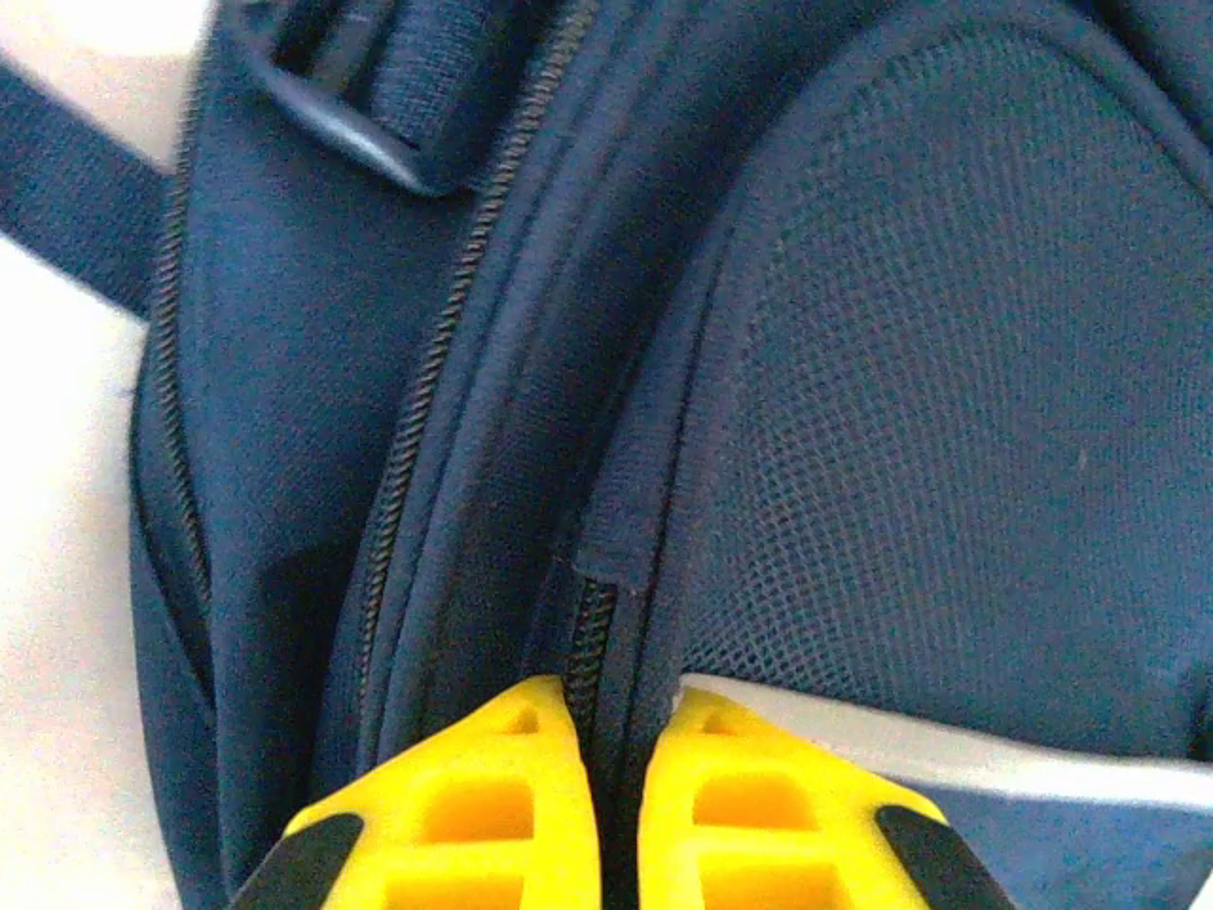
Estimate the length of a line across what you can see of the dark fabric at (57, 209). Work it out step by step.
Real size ≈ 2.2 cm
Opposite edges: (31, 248), (105, 138)
Size in pixels = sqrt((105 - 31)^2 + (248 - 138)^2) = 133 px
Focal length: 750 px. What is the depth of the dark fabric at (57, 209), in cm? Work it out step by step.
Distance = focal length * real size / size in pixels = 750 * 2.2 / 133 = 12.4 cm
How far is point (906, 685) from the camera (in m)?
0.121
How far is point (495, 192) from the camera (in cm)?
8.8
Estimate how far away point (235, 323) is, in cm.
11.3
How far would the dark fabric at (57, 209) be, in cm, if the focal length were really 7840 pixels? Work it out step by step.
Distance = focal length * real size / size in pixels = 7840 * 2.2 / 133 = 129.7 cm
